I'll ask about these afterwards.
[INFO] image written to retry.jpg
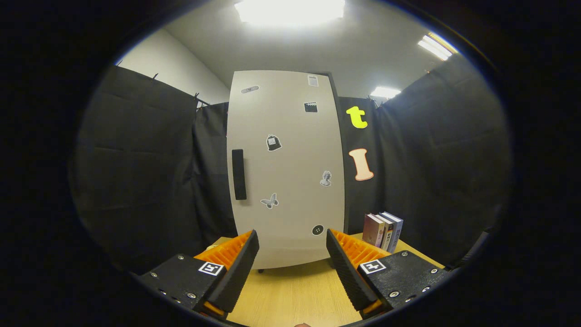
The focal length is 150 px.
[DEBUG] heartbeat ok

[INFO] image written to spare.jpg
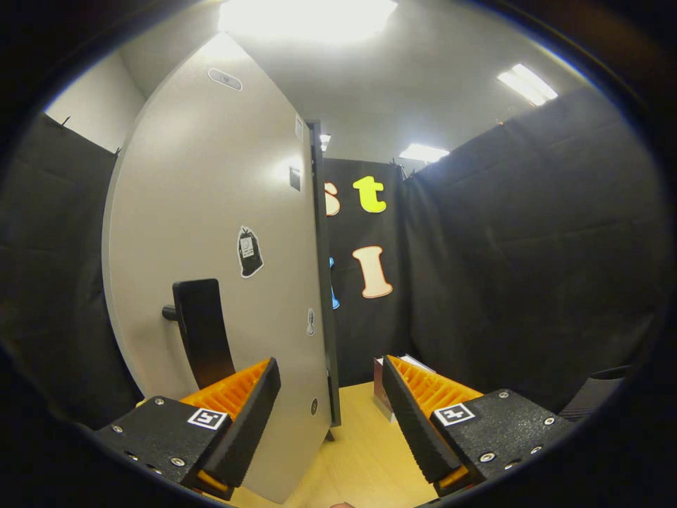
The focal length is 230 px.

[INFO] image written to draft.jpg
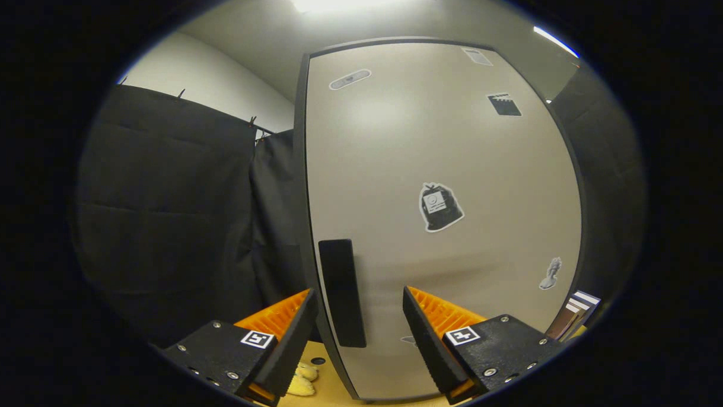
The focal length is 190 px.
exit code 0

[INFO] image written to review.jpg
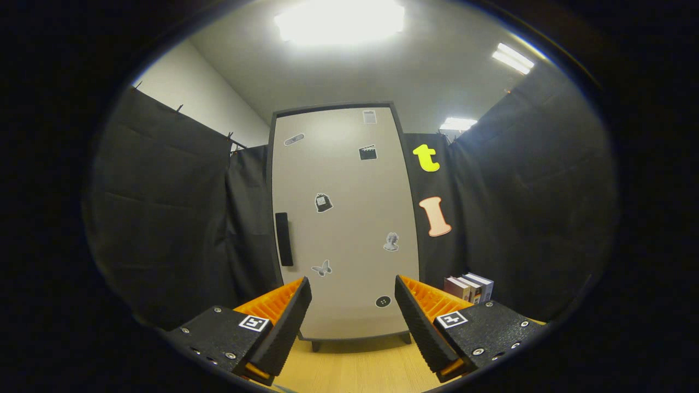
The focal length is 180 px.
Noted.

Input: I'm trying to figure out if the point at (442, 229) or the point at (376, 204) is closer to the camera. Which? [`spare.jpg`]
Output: Of the point at (442, 229) and the point at (376, 204), the shallower in depth is the point at (442, 229).
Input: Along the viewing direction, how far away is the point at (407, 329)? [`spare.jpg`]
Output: Relative to the camera, the point at (407, 329) sits at a depth of 1.4 metres.
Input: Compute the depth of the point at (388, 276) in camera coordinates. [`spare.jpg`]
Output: The picture puts the point at (388, 276) at a depth of 1.6 metres.
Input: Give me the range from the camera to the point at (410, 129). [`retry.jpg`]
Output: The depth at the point at (410, 129) is 1.1 metres.
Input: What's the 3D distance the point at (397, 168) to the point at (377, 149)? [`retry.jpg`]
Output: Between the point at (397, 168) and the point at (377, 149), the distance is 0.4 metres.
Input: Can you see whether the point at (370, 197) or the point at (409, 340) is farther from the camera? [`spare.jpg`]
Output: Between the point at (370, 197) and the point at (409, 340), the more distant from the lens is the point at (370, 197).
